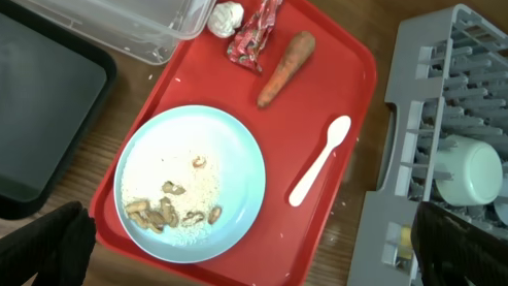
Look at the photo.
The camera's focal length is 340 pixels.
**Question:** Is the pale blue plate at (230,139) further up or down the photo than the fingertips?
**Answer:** In the photo, the pale blue plate at (230,139) appears further up.

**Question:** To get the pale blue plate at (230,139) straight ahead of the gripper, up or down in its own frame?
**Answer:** Move down.

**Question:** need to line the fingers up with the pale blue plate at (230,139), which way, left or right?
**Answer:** That's left.

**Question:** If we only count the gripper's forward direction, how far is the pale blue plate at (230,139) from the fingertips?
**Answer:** Close to 29.7 centimeters.

